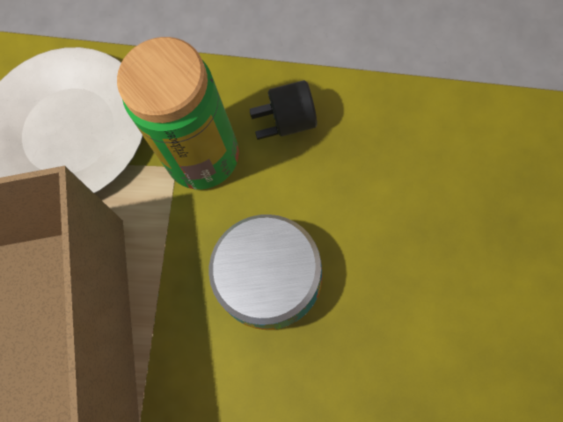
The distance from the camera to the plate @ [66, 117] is 22.9 in.
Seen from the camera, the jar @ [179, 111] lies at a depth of 16.7 in.
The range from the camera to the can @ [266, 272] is 19.2 in.
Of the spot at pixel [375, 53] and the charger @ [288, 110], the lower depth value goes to the charger @ [288, 110].
